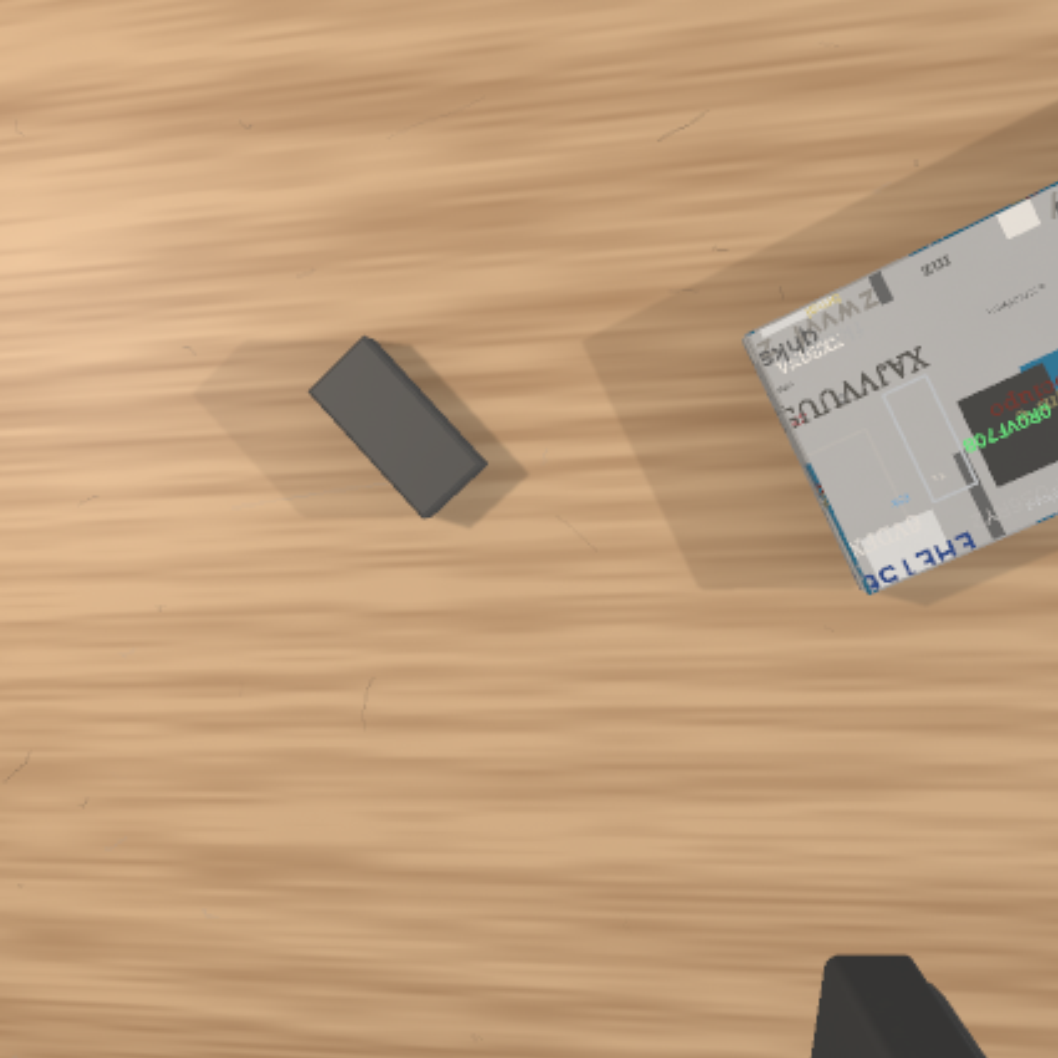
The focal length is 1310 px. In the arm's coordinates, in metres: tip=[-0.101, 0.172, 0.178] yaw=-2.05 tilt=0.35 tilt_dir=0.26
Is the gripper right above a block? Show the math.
Block: at (397, 426)
Going straight down, the gripper lands at: (549, 670)
Error right in the image ≈ -0.042 m
Error up in the image ≈ 0.072 m
Image right, in the arm's axes = (cos(yaw), sin(yaw)) = (cos(-2.05), sin(-2.05)) = (-0.461, -0.887)
Image up, in the arm's axes = (-sin(yaw), cos(yaw)) = (0.887, -0.461)
Move = error right × image right + error up × image up = -0.042 × (-0.461, -0.887) + 0.072 × (0.887, -0.461) = (0.083, 0.004) m
New position = tip + move = (-0.101, 0.172) + (0.083, 0.004) = (-0.018, 0.176) m
Distance to move = √(0.083² + 0.004²) = 0.083 m
Lined up (within 0.02 m)? 0.083 ≥ 0.02, so no
